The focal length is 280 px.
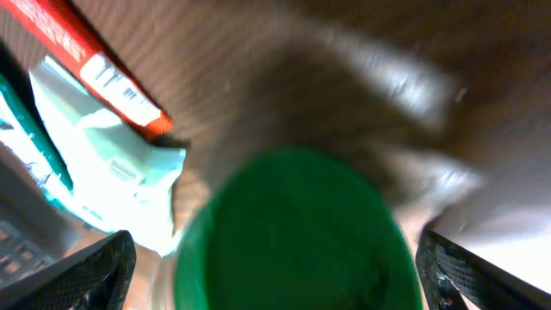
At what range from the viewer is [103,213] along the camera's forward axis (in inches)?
7.39

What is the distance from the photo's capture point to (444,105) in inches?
2.65

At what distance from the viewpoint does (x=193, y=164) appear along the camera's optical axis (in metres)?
0.14

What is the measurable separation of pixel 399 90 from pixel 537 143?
3.2 centimetres

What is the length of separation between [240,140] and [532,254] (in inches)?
3.89

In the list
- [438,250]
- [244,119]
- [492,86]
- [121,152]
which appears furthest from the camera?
[121,152]

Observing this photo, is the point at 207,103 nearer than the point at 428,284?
No

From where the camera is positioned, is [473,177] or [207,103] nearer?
[473,177]

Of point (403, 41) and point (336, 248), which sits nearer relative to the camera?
point (403, 41)

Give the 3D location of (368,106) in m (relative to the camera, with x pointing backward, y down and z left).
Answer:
(-0.077, -0.013, -0.026)

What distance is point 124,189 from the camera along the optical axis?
0.13m

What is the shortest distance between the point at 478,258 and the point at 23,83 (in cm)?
24.6

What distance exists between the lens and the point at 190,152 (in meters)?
0.13

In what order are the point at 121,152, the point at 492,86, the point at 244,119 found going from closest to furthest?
the point at 492,86 → the point at 244,119 → the point at 121,152

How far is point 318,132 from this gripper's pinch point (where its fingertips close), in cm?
4.5

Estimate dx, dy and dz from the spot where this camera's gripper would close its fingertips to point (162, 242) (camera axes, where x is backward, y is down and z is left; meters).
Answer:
(-0.099, 0.027, 0.077)

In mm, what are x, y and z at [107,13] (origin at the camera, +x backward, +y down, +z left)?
(-105, -53, 63)

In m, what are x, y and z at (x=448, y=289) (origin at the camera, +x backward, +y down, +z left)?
(-0.078, 0.038, -0.050)

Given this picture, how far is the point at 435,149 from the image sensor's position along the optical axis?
2.95 inches

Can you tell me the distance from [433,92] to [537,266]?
6.3 cm

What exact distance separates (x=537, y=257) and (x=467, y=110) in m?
0.05

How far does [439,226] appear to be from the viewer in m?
0.09

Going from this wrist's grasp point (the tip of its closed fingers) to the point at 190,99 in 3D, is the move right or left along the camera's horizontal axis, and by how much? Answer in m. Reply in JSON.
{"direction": "left", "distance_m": 0.032}

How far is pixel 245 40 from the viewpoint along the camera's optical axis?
0.273ft

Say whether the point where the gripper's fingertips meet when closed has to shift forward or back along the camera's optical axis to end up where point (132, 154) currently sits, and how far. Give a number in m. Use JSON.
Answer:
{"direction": "forward", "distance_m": 0.036}

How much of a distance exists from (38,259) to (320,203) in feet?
1.49

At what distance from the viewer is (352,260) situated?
0.08m
